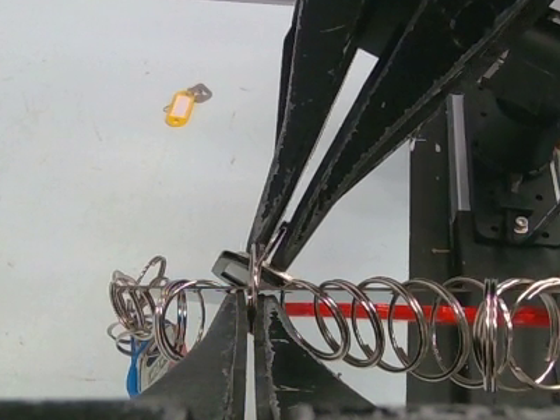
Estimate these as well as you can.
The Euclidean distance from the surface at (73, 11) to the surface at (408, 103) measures 65.7 centimetres.
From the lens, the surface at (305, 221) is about 15.0 centimetres away.
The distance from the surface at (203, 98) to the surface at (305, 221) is 44.6 centimetres.
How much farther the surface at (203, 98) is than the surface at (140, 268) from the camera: 13.4 centimetres.
